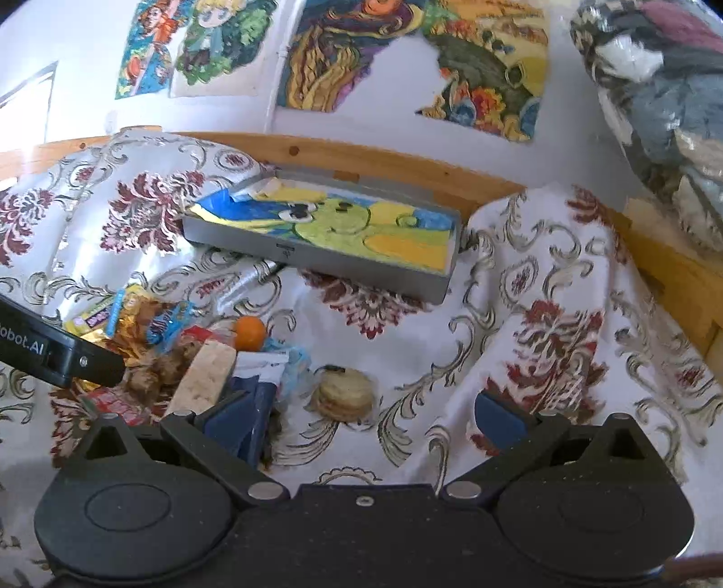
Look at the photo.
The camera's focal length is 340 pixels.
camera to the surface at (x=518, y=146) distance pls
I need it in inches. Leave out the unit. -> 22.6
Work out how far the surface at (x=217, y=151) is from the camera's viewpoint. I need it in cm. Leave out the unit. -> 50.6
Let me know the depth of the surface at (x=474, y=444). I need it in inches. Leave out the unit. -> 8.7
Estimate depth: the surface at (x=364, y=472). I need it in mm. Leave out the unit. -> 210
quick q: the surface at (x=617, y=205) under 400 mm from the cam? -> nope
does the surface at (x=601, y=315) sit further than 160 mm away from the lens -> yep
